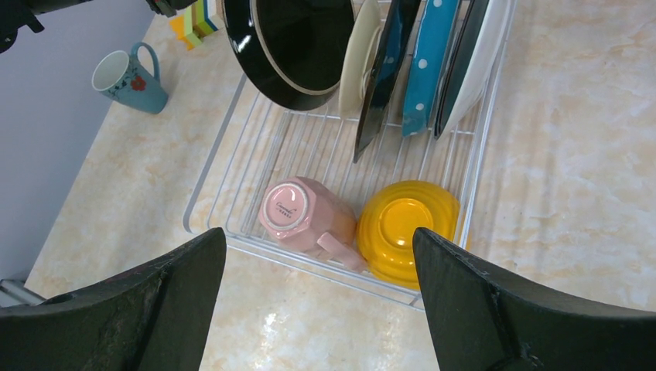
1. Please compare the spot at pixel x=18, y=72 and the spot at pixel x=595, y=138 and say which is nearer to the camera.
The spot at pixel x=595, y=138 is the nearer one.
2. Check whether the distance from the camera to the spot at pixel x=38, y=134 exceeds 100 cm.
no
3. Can you tell how far the spot at pixel x=182, y=287 is from the camera? (in cm) A rough figure will do.
Depth: 10 cm.
4. Is the gap between the camera and the spot at pixel x=390, y=244 smaller than 57 cm?
yes
5. Q: distance between the spot at pixel x=194, y=178 and the spot at pixel x=595, y=138? (in cm) A rough figure will do.
It's about 56 cm.
